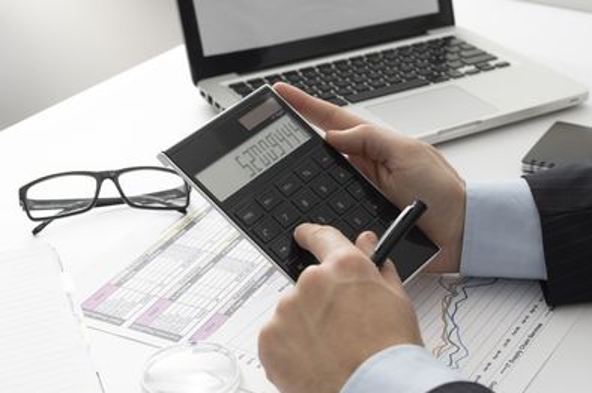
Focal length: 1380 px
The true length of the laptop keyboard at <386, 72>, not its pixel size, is 23.9 centimetres.
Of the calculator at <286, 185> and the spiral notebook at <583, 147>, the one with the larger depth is the spiral notebook.
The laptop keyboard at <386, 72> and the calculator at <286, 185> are 30.6 centimetres apart.
